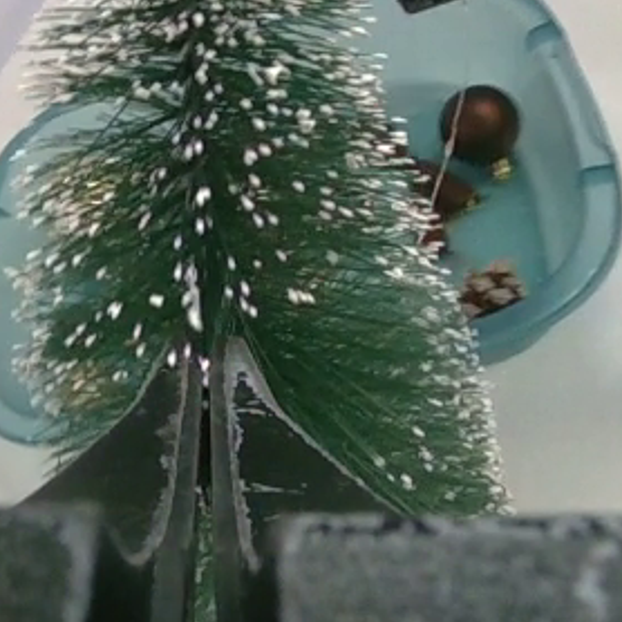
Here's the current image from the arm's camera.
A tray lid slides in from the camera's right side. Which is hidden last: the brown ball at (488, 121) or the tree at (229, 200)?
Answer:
the tree
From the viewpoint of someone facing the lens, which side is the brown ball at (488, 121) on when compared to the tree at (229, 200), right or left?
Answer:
left
